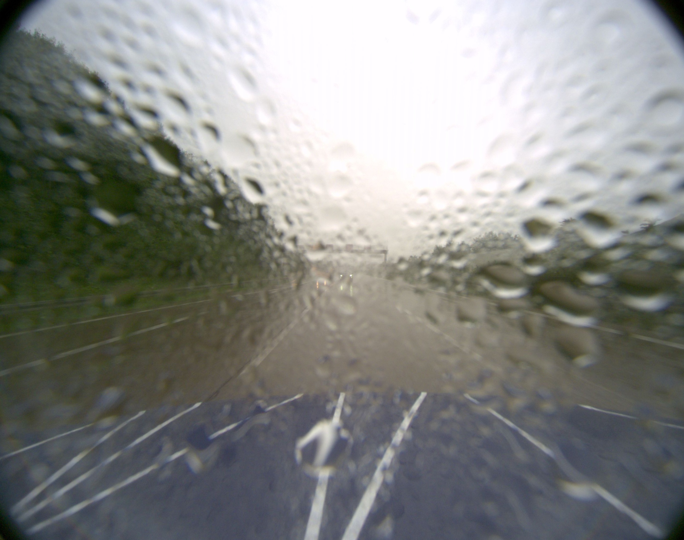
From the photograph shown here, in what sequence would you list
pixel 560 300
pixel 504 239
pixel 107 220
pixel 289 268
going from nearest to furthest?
pixel 560 300, pixel 107 220, pixel 504 239, pixel 289 268

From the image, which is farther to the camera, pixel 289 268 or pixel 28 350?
pixel 289 268

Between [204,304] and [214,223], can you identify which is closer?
[204,304]

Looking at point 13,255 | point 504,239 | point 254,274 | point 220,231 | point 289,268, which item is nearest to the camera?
point 13,255

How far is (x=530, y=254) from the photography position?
23.9 m

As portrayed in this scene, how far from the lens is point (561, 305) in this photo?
27.0ft

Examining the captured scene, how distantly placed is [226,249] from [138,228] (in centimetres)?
1495

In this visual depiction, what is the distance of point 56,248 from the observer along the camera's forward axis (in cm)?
1242

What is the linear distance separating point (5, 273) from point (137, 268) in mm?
6029

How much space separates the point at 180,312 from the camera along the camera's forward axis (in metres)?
10.4

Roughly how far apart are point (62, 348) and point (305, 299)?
9.53 meters

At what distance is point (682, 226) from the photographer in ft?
77.6

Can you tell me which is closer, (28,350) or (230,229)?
(28,350)

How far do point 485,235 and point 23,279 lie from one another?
61586 mm

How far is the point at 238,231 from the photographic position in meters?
60.5

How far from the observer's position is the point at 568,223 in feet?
109

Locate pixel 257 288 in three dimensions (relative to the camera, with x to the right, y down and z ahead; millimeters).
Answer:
(-8851, 1651, 24653)

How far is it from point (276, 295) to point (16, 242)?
11990mm

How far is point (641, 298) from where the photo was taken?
20.7ft

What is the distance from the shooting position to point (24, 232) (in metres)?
10.9

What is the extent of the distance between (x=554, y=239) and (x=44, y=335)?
47891 millimetres

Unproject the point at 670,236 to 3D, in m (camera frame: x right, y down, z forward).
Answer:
(32.90, -3.63, 24.15)

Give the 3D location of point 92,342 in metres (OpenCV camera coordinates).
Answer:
(-6.45, 1.81, 6.17)
